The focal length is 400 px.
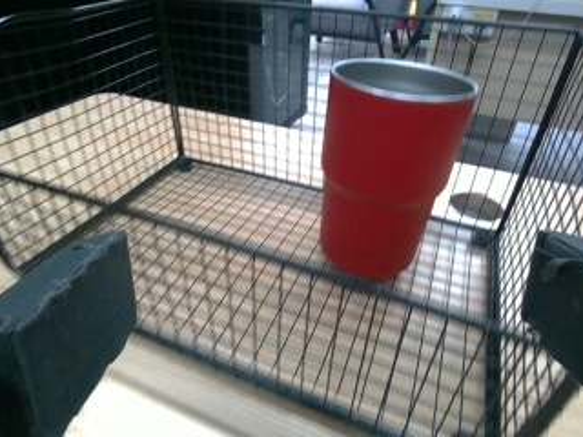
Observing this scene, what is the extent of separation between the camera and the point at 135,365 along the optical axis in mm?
234

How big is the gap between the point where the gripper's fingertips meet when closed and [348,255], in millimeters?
160

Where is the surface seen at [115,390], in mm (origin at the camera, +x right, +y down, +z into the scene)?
(-98, 96, 220)

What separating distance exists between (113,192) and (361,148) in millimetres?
271

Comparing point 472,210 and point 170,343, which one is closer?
point 170,343

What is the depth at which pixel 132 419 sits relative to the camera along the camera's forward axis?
0.208 meters

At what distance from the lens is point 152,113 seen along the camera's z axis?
22.25 inches

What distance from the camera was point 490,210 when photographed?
1.224 ft

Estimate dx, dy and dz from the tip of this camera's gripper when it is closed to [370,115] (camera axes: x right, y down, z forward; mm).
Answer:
(32, -60, 95)

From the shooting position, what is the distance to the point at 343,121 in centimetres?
22.2

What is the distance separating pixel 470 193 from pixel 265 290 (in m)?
0.241

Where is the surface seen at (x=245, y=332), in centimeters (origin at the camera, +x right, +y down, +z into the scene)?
(-2.9, 7.1, 24.9)

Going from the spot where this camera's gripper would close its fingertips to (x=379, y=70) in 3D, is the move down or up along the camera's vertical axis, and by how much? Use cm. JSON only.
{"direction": "up", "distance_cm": 10.7}

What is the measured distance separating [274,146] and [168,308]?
261 millimetres

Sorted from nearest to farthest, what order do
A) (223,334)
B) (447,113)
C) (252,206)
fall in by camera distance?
1. (447,113)
2. (223,334)
3. (252,206)

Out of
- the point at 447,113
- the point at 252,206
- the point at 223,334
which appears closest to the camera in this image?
the point at 447,113

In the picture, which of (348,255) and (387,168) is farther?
(348,255)

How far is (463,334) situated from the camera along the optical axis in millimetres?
253

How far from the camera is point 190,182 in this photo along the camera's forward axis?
1.330 ft

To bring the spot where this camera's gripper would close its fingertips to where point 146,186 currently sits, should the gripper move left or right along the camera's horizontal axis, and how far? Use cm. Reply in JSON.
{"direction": "left", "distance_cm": 15.3}

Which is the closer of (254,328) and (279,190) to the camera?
(254,328)

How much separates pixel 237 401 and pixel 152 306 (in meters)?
0.091

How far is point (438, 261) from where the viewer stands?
31.2 cm

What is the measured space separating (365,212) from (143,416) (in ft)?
0.550

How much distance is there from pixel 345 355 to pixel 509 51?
4.665 ft

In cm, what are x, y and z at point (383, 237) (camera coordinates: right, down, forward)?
(5.8, 1.2, 25.1)

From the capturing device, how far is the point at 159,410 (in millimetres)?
212
